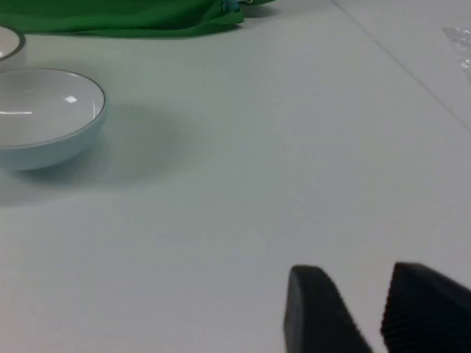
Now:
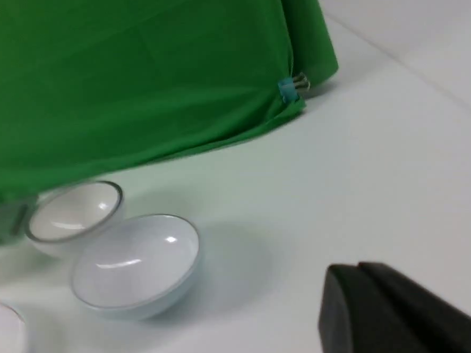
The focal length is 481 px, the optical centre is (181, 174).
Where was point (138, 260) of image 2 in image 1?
[28, 112]
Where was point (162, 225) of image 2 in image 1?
[64, 82]
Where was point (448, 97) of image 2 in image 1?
[379, 45]
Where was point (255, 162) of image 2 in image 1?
[180, 58]
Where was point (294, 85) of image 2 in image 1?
out of view
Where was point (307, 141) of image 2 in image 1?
[237, 52]
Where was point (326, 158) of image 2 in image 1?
[253, 70]
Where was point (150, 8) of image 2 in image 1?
out of view
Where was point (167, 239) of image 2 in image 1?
[66, 98]
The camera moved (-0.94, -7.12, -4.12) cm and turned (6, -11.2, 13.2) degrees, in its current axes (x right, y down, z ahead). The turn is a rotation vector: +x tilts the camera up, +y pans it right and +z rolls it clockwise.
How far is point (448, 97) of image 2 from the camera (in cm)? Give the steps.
Match in image 1: (379, 45)
Lens distortion: small
With the camera's turn undone = (379, 45) rotated by (-6, 11.2, -13.2) degrees = (458, 32)
Parallax in y = 32 − 97 = -65 px
Pixels from centre = 32 − 174 = -142 px
Depth = (focal length × move down − pixels from centre × move ahead) ÷ parallax = (481 × (-7.12) − (-142) × (-4.12)) ÷ (-65) = (-3424.72 − 585.04) ÷ (-65) = -4009.76 ÷ (-65) = 61.7 cm
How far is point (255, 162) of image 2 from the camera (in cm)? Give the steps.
Match in image 1: (180, 58)
Lens distortion: small
With the camera's turn undone = (180, 58) rotated by (-6, 11.2, -13.2) degrees = (253, 101)
Parallax in y = 101 − 162 = -61 px
Pixels from centre = 101 − 174 = -73 px
Depth = (focal length × move down − pixels from centre × move ahead) ÷ parallax = (481 × (-7.12) − (-73) × (-4.12)) ÷ (-61) = (-3424.72 − 300.76) ÷ (-61) = -3725.48 ÷ (-61) = 61.1 cm
